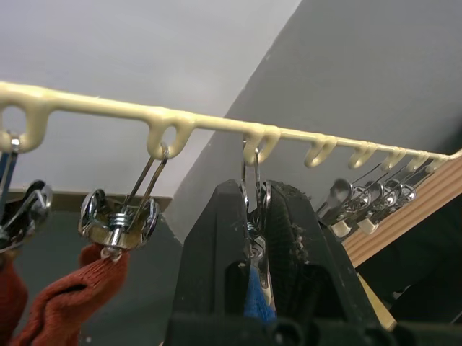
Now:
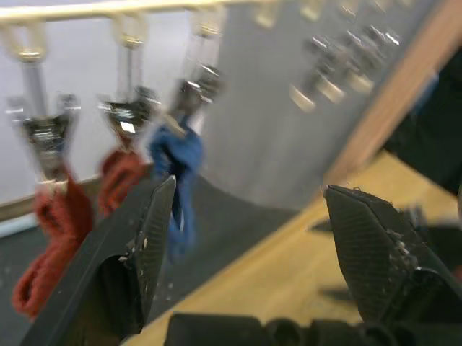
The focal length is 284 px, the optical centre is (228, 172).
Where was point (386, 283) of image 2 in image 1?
on the gripper
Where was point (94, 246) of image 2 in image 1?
on the gripper
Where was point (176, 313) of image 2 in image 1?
on the gripper
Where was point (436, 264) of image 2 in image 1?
on the gripper
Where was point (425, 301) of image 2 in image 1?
on the gripper
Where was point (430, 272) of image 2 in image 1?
on the gripper
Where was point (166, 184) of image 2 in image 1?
on the gripper
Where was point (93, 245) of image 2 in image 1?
on the gripper
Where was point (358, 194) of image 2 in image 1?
on the gripper
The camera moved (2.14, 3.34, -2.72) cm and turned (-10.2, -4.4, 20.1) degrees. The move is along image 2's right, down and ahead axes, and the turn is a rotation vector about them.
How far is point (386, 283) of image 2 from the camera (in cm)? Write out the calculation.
Match in image 1: it moves with the camera, so can't triangulate
Depth by eye ≈ 7.0 cm
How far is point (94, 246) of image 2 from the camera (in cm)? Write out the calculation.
Match in image 1: it moves with the camera, so can't triangulate
Depth by eye ≈ 6.4 cm
